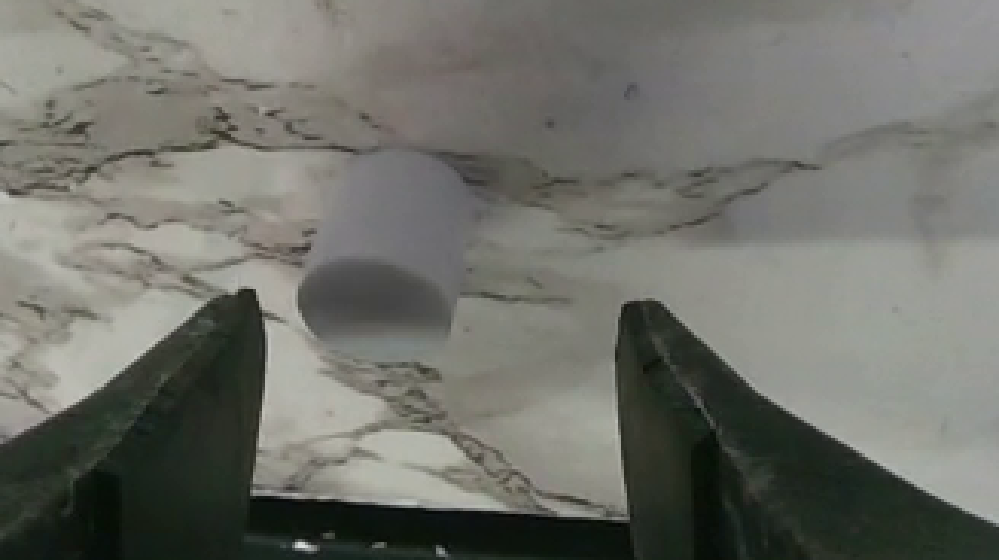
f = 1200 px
Fingertips to the white cap: how far? Measure in centimetres. Return JSON.
Answer:
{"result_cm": 1.3}
